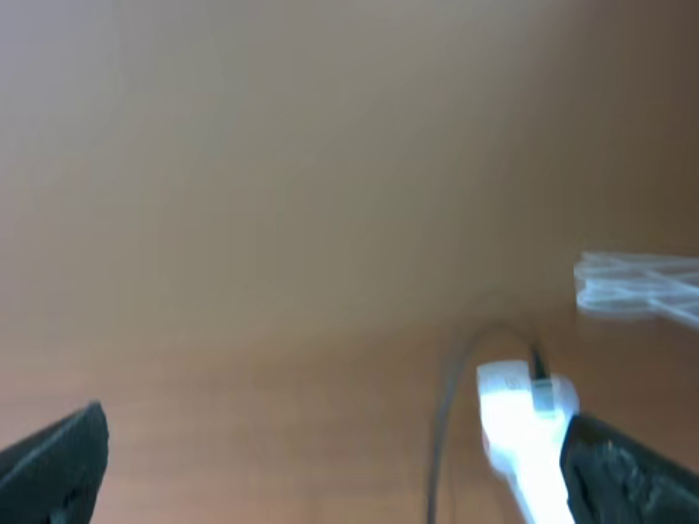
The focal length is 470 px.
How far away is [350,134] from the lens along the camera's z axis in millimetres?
566

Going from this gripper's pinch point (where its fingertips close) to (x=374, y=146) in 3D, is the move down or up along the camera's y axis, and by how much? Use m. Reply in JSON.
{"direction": "up", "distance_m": 0.174}

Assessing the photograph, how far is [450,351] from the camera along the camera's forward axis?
0.559m

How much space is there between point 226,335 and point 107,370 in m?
0.164

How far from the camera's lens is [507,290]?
2.079 ft

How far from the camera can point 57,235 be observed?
59.2cm

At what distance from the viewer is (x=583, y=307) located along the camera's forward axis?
617 mm

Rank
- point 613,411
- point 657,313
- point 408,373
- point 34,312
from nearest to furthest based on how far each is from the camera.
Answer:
point 613,411
point 408,373
point 657,313
point 34,312

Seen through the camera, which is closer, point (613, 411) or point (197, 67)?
point (613, 411)

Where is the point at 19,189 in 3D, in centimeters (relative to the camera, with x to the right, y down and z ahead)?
(-41.2, -9.0, 57.3)

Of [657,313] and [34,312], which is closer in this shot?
[657,313]

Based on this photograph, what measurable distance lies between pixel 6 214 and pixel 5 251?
0.164 feet

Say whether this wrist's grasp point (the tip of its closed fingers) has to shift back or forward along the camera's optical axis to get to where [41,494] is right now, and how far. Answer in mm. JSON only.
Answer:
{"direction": "back", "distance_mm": 22}

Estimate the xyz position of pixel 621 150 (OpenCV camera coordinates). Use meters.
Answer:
(0.331, -0.136, 0.581)

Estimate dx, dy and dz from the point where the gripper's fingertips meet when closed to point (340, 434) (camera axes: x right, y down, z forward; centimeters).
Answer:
(-0.6, 12.7, 34.7)

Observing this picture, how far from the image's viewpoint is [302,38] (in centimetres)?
53.1

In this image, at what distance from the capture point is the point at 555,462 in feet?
1.096

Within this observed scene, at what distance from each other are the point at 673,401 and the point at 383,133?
399mm

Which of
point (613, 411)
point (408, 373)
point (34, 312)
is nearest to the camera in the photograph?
point (613, 411)

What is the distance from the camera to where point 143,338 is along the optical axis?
64.0 centimetres

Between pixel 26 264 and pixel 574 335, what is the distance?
0.692m

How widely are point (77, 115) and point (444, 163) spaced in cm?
44.3

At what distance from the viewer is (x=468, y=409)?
1.483 ft

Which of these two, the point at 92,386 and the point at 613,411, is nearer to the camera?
the point at 613,411

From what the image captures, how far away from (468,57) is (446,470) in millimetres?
439

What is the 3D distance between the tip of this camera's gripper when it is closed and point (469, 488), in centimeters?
31.5

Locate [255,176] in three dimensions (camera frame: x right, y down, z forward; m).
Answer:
(-0.116, -0.105, 0.578)
